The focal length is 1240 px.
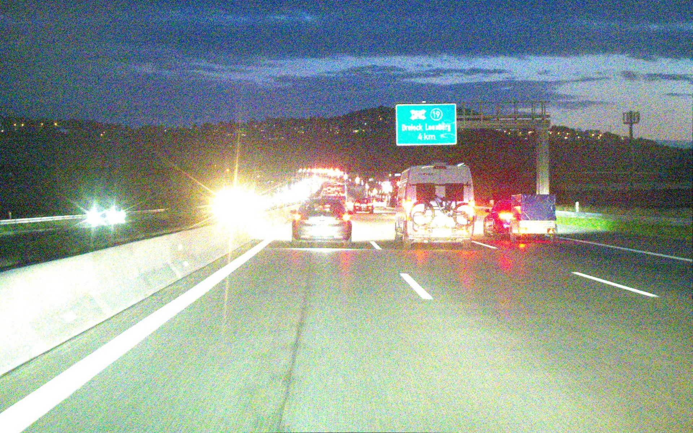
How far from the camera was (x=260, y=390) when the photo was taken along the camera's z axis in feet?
32.2

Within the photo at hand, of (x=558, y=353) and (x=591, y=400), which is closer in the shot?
(x=591, y=400)

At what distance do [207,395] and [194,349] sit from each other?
306cm

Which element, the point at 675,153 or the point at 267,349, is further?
the point at 675,153

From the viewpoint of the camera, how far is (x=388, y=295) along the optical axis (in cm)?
1933

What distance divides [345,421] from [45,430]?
2.00 metres

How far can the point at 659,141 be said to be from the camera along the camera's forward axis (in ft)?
148

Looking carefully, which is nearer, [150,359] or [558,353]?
[150,359]

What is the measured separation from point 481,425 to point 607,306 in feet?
32.2

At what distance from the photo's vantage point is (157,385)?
9965mm

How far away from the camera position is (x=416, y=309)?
674 inches

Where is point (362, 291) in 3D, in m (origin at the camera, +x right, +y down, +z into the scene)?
(0.29, 1.28, 20.24)

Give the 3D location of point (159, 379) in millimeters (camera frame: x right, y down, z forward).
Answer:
(-1540, 1384, 10294)

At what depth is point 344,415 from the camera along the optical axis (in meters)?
8.69

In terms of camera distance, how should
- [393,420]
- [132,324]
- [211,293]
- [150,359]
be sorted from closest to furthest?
[393,420], [150,359], [132,324], [211,293]

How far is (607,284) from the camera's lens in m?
22.2

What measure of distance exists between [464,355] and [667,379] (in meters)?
2.27

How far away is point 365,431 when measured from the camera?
8.18 metres

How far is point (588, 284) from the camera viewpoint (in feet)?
72.9

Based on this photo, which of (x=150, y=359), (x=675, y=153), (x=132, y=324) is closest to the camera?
(x=150, y=359)

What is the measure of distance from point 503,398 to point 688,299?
10.3 m

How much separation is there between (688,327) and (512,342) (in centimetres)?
277

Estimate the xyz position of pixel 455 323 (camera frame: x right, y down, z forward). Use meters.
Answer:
(1.38, 1.37, 15.28)
